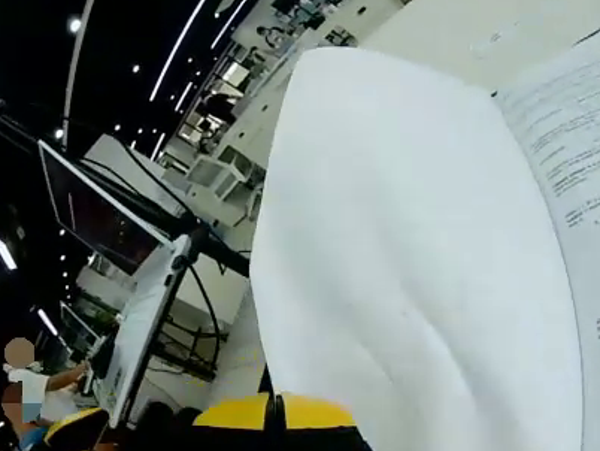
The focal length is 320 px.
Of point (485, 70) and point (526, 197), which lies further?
point (485, 70)

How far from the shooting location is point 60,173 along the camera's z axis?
0.339 meters

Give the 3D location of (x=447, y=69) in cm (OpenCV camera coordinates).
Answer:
(20.1, -21.3, 35.6)

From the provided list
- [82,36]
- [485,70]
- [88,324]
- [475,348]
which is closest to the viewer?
[475,348]

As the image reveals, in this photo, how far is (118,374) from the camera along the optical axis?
1.203 ft

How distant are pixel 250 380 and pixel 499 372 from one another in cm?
27.9

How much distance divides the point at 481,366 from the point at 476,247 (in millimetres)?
75

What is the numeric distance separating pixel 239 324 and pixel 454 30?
58.0 centimetres

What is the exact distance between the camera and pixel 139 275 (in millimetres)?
543

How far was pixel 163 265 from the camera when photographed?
396 millimetres

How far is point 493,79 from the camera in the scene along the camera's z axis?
26.4 cm

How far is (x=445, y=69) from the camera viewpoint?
35.8 cm

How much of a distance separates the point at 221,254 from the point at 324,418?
492 millimetres

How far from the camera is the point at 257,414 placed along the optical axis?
0.271 feet

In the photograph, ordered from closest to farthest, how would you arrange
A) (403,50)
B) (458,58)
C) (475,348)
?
(475,348) → (458,58) → (403,50)

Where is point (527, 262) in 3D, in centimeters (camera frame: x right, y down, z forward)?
(13.2, 1.7, 14.6)

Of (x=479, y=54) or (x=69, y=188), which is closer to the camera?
(x=479, y=54)

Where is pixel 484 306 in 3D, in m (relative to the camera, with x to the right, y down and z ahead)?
(0.107, 0.043, 0.155)

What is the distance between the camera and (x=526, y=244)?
0.499 feet

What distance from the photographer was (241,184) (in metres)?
3.053

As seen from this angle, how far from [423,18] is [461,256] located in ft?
2.017

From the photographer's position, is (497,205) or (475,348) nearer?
(475,348)

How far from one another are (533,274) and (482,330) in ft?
0.143
